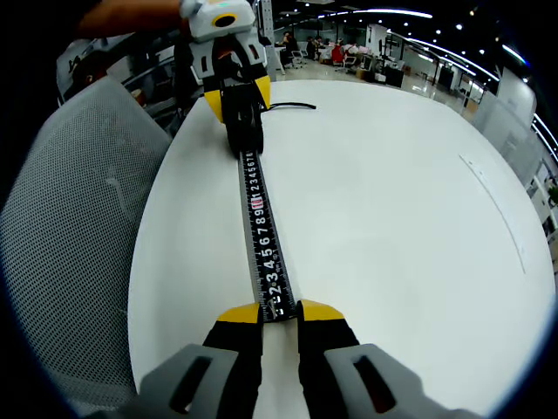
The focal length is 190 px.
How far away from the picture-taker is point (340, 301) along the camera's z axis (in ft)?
0.414

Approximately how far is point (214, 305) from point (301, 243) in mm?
89

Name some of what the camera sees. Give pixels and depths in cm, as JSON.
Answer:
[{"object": "blade", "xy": [262, 244], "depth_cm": 14.4}]

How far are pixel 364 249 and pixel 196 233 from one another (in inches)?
6.19

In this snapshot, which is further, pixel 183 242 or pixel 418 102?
pixel 418 102

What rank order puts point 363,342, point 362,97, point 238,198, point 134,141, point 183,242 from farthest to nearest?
point 362,97
point 134,141
point 238,198
point 183,242
point 363,342

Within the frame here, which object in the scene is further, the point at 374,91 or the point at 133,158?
the point at 374,91

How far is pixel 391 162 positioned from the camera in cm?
21.8

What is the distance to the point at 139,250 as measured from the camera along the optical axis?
15.6 centimetres

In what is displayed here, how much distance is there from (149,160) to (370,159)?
0.342 metres

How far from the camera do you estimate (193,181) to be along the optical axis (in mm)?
211

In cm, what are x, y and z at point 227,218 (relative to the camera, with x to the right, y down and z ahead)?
(-5.3, 0.3, 17.5)

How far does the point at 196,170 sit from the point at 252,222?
0.127 meters

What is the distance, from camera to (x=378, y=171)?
0.208 m

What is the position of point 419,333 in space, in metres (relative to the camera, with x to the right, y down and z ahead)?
(0.117, 0.100, 0.099)

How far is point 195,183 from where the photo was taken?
208mm

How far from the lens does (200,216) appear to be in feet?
0.586

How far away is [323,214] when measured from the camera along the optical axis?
17.4 centimetres
